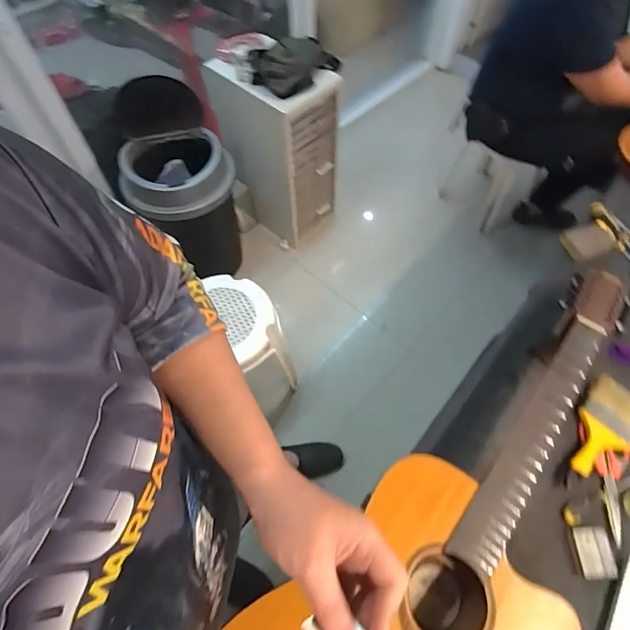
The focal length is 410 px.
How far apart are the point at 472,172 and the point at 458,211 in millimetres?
203

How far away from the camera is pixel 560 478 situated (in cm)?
69.2

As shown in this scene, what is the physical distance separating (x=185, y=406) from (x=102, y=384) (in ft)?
0.569

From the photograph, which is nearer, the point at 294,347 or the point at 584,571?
the point at 584,571

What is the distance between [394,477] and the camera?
58.9 centimetres

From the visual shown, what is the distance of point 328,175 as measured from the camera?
1738 mm

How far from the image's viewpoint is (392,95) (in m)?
2.342

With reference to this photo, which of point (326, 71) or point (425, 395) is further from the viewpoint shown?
point (425, 395)

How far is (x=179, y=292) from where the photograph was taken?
16.34 inches

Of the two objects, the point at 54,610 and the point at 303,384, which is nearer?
the point at 54,610

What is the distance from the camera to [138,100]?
130.4cm

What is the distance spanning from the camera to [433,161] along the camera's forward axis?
2.003 m

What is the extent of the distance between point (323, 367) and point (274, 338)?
22.92 inches

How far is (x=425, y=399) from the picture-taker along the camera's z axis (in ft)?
5.185

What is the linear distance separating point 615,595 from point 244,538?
3.477 feet

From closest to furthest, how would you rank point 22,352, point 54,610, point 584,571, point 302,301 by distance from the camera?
1. point 22,352
2. point 54,610
3. point 584,571
4. point 302,301

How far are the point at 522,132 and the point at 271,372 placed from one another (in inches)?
51.58

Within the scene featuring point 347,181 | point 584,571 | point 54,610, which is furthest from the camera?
point 347,181

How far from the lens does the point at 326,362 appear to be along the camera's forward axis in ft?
5.787

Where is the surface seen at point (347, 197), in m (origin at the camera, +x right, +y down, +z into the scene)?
(0.184, -0.661, 2.263)

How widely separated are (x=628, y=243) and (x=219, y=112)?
4.421ft

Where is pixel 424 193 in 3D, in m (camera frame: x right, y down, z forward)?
(0.582, -0.647, 2.113)

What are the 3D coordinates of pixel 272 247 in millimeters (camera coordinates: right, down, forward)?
(-200, -320, 1927)
